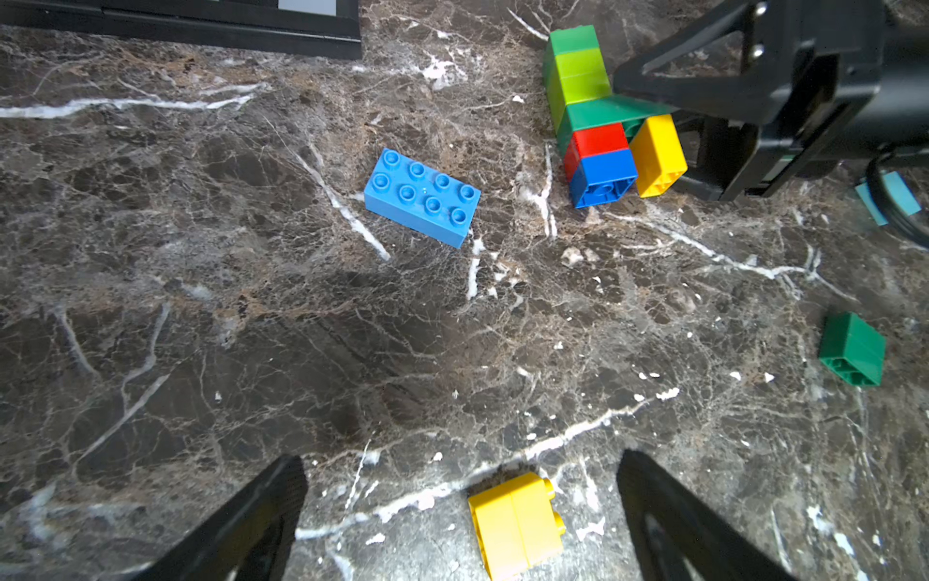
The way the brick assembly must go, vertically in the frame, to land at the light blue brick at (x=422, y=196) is down.
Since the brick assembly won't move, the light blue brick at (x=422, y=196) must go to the right in the image to meet it.
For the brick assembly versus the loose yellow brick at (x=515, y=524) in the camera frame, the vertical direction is up.
